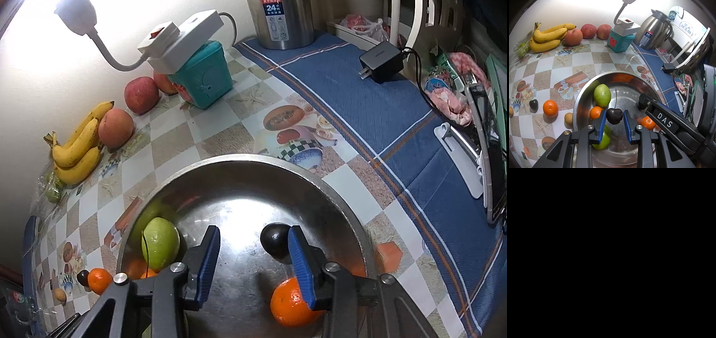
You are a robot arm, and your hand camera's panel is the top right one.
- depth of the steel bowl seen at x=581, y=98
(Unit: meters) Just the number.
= 0.148
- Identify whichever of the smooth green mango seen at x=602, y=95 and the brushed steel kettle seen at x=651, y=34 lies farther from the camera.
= brushed steel kettle
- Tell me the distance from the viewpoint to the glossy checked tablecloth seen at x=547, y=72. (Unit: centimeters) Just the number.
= 16.8
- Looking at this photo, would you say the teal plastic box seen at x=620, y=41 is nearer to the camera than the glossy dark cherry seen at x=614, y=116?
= no
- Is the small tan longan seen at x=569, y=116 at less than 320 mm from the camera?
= yes
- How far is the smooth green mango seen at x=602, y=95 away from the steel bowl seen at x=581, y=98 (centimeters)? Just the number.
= 4.3
